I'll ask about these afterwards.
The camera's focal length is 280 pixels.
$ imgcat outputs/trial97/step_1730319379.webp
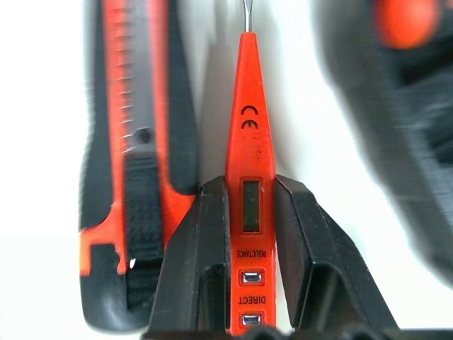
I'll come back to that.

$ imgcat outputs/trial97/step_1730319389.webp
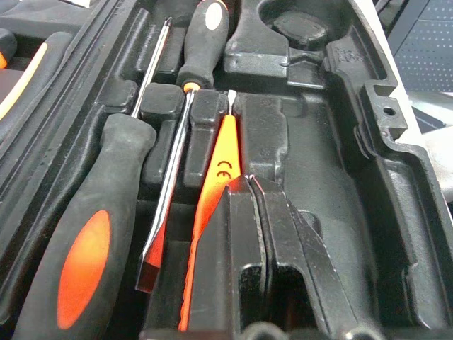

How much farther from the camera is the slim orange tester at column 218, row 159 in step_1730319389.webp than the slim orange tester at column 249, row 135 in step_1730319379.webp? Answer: 2.6 centimeters.
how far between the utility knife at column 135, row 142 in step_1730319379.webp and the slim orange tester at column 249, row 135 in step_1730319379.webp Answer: Around 3.6 centimeters.
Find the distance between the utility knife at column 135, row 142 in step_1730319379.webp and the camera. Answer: Around 8.8 centimeters.
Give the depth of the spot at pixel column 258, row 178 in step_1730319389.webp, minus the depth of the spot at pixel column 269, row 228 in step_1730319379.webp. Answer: 2.6 centimeters.
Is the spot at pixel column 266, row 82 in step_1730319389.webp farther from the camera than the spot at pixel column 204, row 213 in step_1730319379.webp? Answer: Yes.
